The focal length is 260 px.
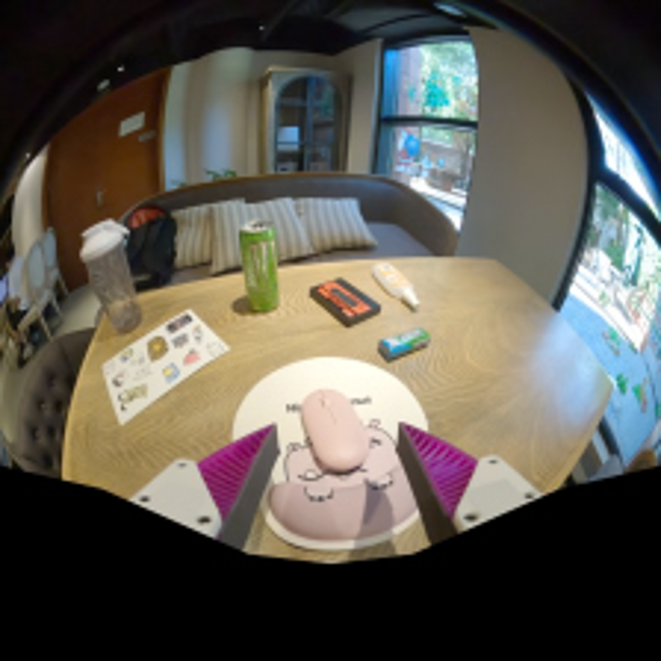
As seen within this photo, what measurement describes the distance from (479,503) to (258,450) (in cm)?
10.5

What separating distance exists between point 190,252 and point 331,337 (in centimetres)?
99.1

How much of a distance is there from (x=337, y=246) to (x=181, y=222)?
2.764 ft

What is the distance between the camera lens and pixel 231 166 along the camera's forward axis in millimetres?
2184

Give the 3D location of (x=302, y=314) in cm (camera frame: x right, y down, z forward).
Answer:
(-4.9, -2.7, 44.5)

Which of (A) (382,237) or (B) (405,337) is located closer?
(B) (405,337)

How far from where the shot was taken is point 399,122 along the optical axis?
5.176ft

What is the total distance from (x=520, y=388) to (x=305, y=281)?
46.0 centimetres

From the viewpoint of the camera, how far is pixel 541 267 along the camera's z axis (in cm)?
86.6

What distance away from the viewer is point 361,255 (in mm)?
1132

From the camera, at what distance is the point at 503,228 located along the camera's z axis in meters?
1.021

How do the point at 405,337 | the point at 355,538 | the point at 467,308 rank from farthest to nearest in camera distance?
the point at 467,308
the point at 405,337
the point at 355,538

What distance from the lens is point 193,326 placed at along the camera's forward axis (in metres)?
0.403

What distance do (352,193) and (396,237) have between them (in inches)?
15.37

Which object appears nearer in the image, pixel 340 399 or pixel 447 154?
pixel 340 399

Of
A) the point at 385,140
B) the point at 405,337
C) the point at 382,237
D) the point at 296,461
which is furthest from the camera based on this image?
the point at 385,140

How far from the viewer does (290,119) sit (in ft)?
6.309

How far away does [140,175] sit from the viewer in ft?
5.819

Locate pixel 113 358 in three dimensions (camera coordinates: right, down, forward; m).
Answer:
(-0.384, 0.051, 0.329)

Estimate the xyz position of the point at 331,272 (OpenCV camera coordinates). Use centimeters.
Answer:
(0.2, -12.6, 56.2)

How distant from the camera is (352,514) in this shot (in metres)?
0.196

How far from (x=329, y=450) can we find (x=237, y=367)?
18.2 cm

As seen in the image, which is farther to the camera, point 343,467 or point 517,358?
point 517,358
